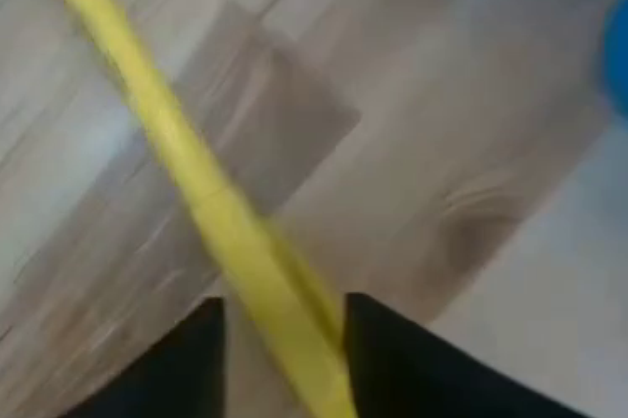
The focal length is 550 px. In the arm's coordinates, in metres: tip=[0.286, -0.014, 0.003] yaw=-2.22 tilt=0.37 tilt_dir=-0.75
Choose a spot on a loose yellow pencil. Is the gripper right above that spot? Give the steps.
Loose yellow pencil: at (193, 185)
Going straight down, the gripper lands at: (276, 311)
Offset right in the image ≈ -0.018 m
Offset up in the image ≈ 0.029 m
Image right, in the arm's axes = (cos(yaw), sin(yaw)) = (cos(-2.22), sin(-2.22)) = (-0.605, -0.797)
Image up, in the arm's axes = (-sin(yaw), cos(yaw)) = (0.797, -0.605)
Move = offset right · image right + offset up · image up = -0.018 · (-0.605, -0.797) + 0.029 · (0.797, -0.605) = (0.034, -0.003) m
Goal = tip + move = (0.286, -0.014) + (0.034, -0.003) = (0.320, -0.017) m
Distance to move = √(0.034² + (-0.003)²) = 0.034 m
Lined up (within 0.02 m)? 0.034 ≥ 0.02, so no
